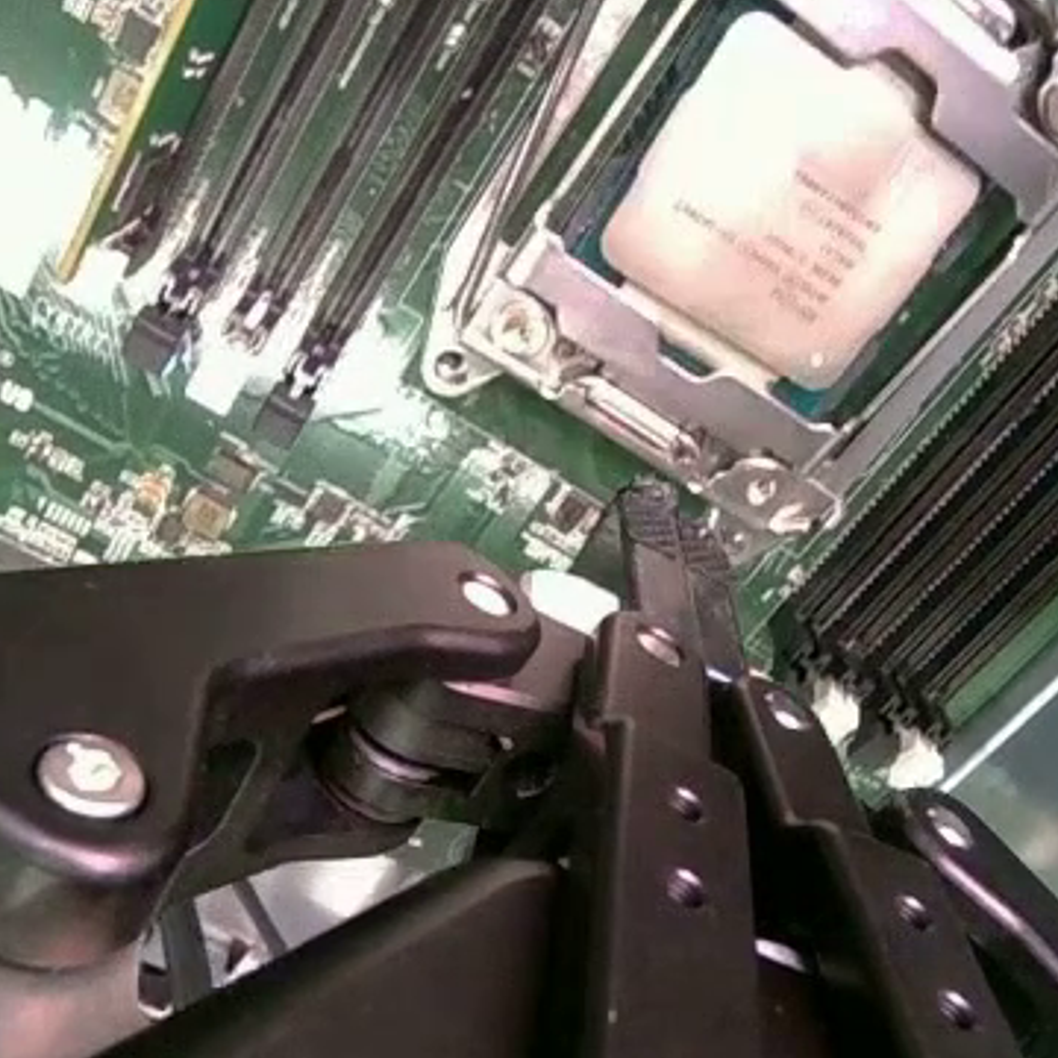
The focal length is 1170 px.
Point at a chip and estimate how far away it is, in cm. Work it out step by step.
Pixel: (792, 204)
Endpoints: (671, 116), (918, 281)
Span in pixels = √((918 − 671)² + (281 − 116)²) = 297 px
True span ≈ 4.3 cm
Distance = focal length × true span / span in pixels = 1170 × 4.3 / 297 = 16.9 cm
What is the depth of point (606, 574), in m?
0.151
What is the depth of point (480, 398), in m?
0.187
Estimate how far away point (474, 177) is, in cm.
16.7
